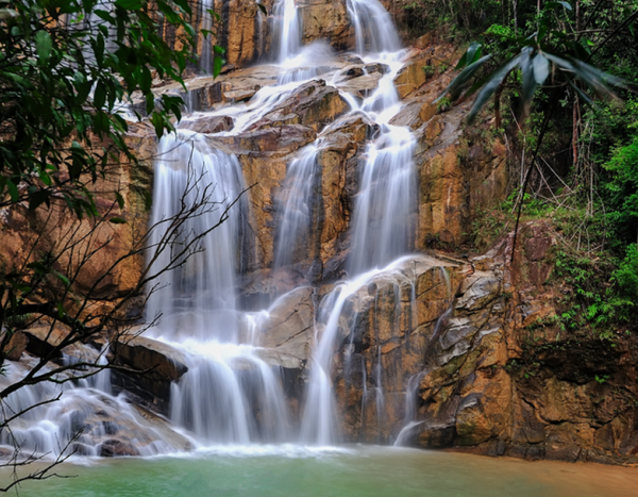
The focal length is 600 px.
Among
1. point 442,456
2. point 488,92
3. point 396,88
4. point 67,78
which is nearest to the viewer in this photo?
point 488,92

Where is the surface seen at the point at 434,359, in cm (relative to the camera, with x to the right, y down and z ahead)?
(206, 198, 1106)

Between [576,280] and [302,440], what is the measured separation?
564cm

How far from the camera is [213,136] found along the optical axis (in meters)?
14.1

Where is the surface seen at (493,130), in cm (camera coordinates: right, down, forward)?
(375, -254, 1310)

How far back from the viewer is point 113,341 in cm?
266

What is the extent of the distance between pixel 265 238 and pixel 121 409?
199 inches

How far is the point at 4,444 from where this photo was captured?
28.0 feet

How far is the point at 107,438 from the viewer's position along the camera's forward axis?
9.05m

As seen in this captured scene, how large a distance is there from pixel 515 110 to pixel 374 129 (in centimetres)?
327

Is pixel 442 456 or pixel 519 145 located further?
pixel 519 145

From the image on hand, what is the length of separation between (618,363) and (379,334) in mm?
4007

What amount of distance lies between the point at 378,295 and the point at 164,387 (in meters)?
4.24

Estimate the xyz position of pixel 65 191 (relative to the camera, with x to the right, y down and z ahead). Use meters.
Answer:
(-0.96, -0.22, 2.21)

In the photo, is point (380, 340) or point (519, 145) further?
point (519, 145)

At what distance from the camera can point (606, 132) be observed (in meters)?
12.4

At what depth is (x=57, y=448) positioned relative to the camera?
8.59 m

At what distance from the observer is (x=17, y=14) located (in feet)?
6.32

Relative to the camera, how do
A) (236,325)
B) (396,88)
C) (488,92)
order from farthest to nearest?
(396,88) > (236,325) > (488,92)

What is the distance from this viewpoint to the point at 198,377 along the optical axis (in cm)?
1075

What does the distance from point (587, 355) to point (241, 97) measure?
1106cm

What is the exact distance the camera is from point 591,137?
479 inches
